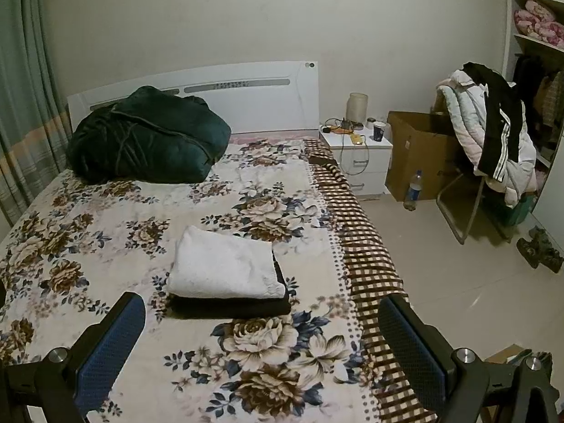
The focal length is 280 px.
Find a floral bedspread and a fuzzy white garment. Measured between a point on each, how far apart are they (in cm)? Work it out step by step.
Floral bedspread: pixel (258, 405), depth ≈ 51.5 cm
Fuzzy white garment: pixel (212, 265), depth ≈ 69.5 cm
Difference across the image ≈ 31.4 cm
Depth difference = 69.5 - 51.5 = 18.0 cm
Distance = sqrt(difference across the image^2 + depth difference^2) = sqrt(31.4^2 + 18.0^2) = 36.2 cm
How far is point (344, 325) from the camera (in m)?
0.66
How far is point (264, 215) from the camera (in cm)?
105.5
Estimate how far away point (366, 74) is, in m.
1.63
